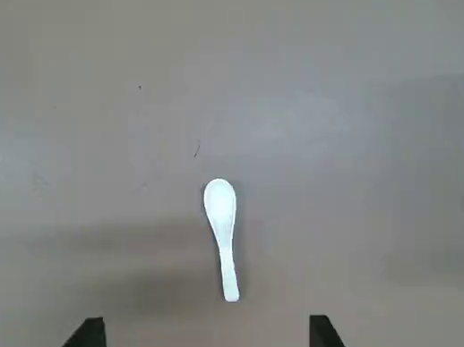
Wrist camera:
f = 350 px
To line the gripper up with the white spoon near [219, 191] in its own frame, it must move 3.3 cm up.
